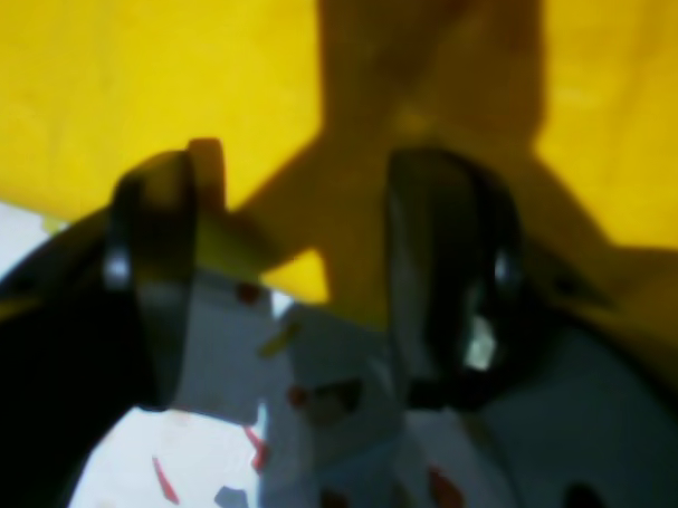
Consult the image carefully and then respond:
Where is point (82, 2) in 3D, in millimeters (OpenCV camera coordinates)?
(-59, -58, 135)

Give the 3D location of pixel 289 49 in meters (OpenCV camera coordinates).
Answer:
(-0.010, -0.042, 0.124)

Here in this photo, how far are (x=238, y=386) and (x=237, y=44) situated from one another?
8.0 cm

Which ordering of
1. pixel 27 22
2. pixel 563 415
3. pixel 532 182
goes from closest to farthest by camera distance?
pixel 563 415
pixel 532 182
pixel 27 22

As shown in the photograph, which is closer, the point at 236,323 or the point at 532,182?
the point at 532,182

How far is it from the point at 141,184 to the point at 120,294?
0.017 metres

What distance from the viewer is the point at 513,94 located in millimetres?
107

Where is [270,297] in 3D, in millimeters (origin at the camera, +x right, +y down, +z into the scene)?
(-16, 10, 141)

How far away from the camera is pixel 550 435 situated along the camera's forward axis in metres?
0.083

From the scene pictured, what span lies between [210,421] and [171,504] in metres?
0.029

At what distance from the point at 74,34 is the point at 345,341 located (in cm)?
9.6

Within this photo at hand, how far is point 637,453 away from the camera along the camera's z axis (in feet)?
0.221

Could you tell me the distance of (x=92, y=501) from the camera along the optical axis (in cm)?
17.1

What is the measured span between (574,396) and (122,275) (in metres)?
0.061

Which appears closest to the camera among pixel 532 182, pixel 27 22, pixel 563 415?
pixel 563 415

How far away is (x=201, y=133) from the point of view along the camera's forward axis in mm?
134

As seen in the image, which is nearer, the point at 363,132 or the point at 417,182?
the point at 417,182

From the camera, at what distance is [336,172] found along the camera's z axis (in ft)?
0.417

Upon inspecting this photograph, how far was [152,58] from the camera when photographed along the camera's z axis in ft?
0.439

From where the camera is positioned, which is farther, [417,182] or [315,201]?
[315,201]

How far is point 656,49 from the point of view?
10.5 centimetres

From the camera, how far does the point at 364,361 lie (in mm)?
137

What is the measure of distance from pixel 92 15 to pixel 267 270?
2.82 inches
